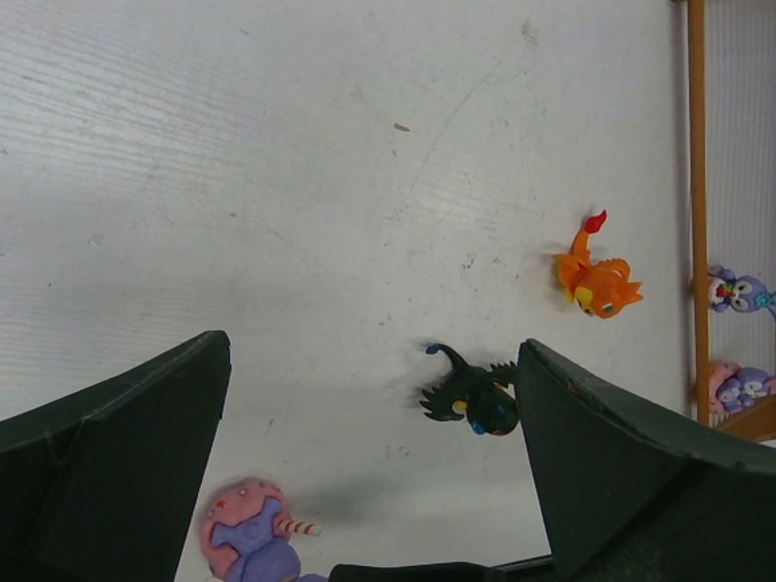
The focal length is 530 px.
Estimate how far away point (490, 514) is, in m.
0.460
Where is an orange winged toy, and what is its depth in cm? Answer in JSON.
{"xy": [600, 286], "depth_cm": 40.0}
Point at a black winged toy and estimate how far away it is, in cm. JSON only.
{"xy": [472, 394], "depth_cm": 37.6}
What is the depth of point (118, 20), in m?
0.256
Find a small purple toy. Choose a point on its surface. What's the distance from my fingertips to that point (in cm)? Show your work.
Where the fingertips would meet: at (370, 347), depth: about 14.9 cm
Small purple toy: at (745, 293), depth: about 51.3 cm
Ahead = object depth - fingertip depth = 51.3 - 14.9 = 36.4 cm
Right of the fingertips: about 35.8 cm
Down from the fingertips: about -1.0 cm
Straight-line distance = sqrt(ahead^2 + right^2 + down^2) = sqrt(36.4^2 + 35.8^2 + (-1.0)^2) = 51.1 cm
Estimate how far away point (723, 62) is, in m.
0.491
